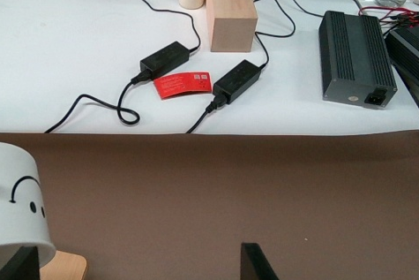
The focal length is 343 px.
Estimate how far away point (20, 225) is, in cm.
23.4
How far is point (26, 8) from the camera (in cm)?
91.7
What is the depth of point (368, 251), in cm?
49.5
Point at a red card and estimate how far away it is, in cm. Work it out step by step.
Location: (181, 84)
Opposite edges: (156, 88), (210, 80)
Apparent size = √((210 − 156)² + (88 − 80)²) = 55 px
Actual size ≈ 11.6 cm
Distance from the camera = focal length × actual size / apparent size = 343 × 11.6 / 55 = 72.3 cm
